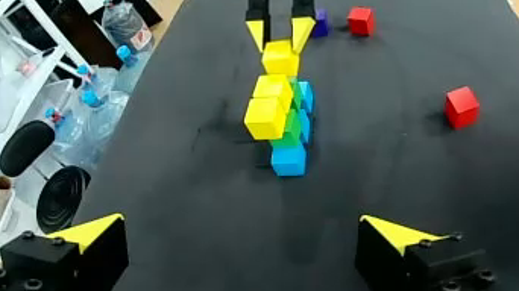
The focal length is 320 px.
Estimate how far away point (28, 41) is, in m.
1.679
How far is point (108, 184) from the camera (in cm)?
45.4
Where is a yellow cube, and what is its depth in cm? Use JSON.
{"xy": [266, 115], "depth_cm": 30.4}
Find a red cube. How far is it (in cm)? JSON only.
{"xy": [462, 108], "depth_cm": 27.9}
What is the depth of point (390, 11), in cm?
45.8
